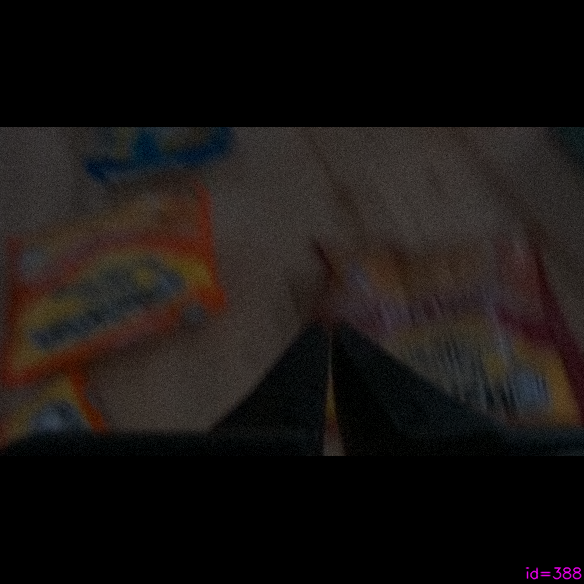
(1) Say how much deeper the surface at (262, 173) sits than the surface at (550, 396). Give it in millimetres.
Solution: Around 132 mm, I think.
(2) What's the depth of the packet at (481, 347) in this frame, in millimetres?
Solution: Somewhere near 210 mm.
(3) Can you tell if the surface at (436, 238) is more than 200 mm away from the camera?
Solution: Yes.
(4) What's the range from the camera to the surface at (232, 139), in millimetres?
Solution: I'd estimate 349 mm.
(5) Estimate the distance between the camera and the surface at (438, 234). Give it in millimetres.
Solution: The depth is 279 mm.
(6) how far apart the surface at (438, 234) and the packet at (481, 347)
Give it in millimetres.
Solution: The distance is about 95 mm.
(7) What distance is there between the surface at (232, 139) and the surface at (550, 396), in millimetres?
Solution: approx 290 mm
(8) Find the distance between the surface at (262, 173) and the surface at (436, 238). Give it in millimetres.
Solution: 140 mm
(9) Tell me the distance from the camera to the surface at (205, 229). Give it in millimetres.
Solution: It's 281 mm away.
